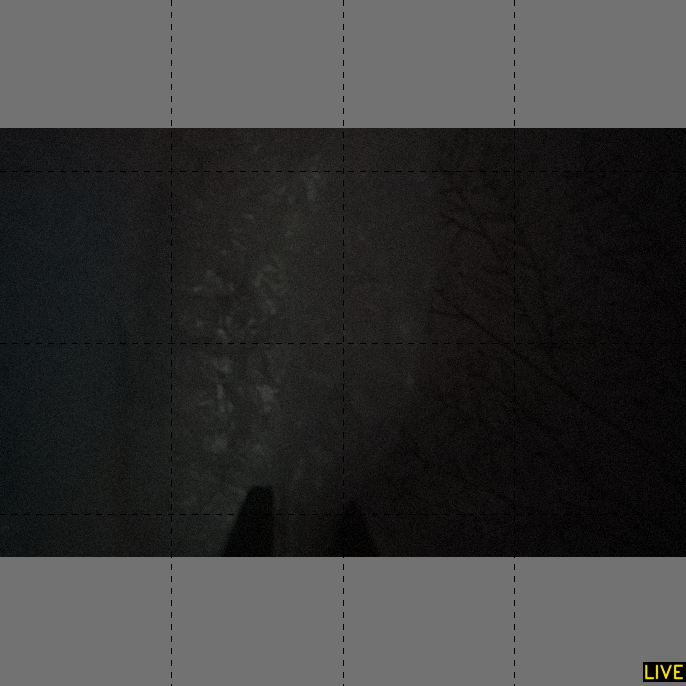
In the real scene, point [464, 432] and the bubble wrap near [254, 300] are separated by 4.8cm, point to point.
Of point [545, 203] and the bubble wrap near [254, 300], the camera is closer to point [545, 203].
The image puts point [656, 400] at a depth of 7.7cm.
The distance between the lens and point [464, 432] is 9.2cm.
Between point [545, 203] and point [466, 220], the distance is 1.2cm.
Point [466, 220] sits 7.8cm from the camera.
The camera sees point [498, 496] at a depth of 9.3cm.
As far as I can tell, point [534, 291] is 7.8cm from the camera.
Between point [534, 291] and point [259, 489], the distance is 6.4cm.
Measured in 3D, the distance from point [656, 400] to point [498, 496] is 3.2cm.
